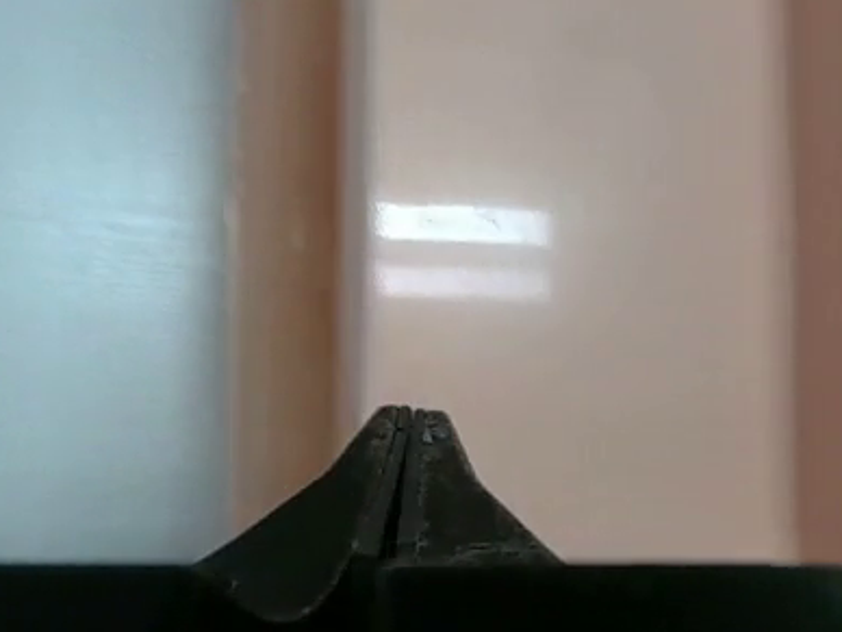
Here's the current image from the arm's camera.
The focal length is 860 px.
Question: Would you say the pink tray at 589,192 is left or right of the gripper? Answer in a sentence.
Answer: Horizontally, the pink tray at 589,192 is offset from the gripper to the right.

Question: Tell me whether the jaws would still fall short of the pink tray at 589,192 once pushed 9 centimeters along their axis. Yes or no?
Answer: yes

